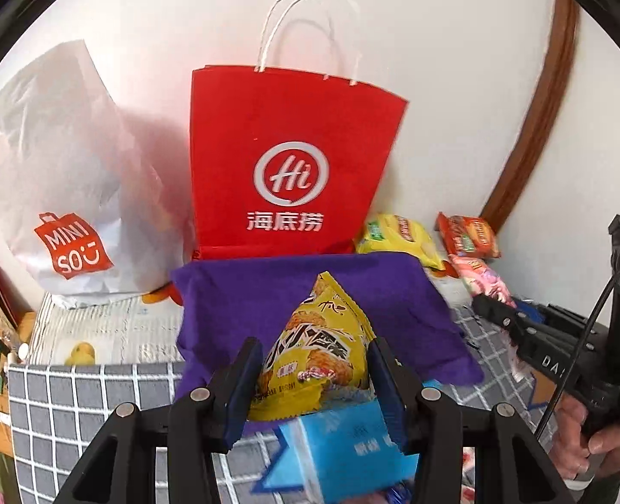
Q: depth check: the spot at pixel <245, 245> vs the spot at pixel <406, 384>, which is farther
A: spot at pixel <245, 245>
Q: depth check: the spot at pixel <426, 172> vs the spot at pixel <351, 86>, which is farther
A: spot at pixel <426, 172>
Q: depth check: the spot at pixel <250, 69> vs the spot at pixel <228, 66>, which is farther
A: spot at pixel <228, 66>
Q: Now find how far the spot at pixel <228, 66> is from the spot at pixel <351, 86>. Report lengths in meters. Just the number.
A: 0.170
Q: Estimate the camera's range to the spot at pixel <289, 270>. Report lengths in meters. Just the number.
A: 0.364
